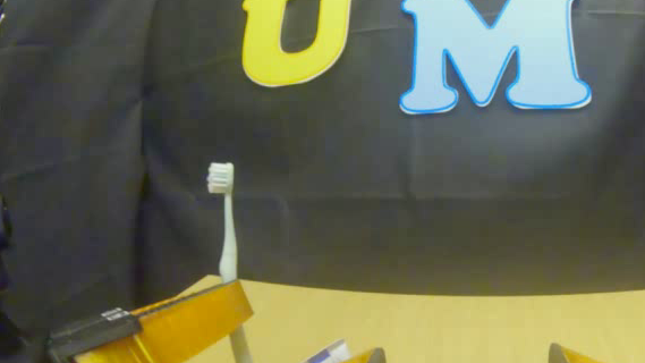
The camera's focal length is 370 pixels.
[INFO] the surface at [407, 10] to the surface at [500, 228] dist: 51.8cm.
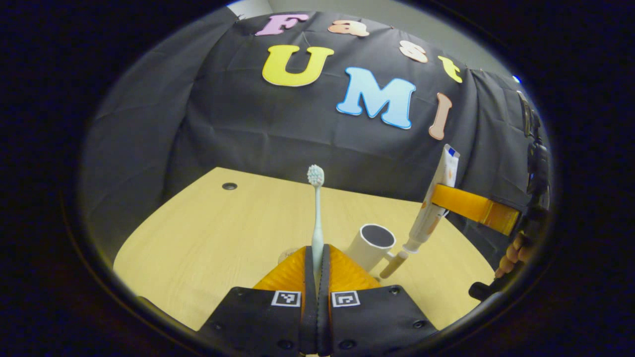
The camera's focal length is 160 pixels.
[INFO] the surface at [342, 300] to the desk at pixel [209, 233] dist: 37.7cm.
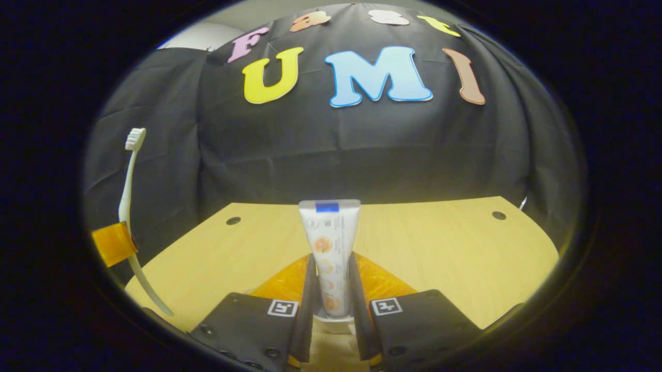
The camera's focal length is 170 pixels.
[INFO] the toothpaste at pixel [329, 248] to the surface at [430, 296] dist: 8.4cm.
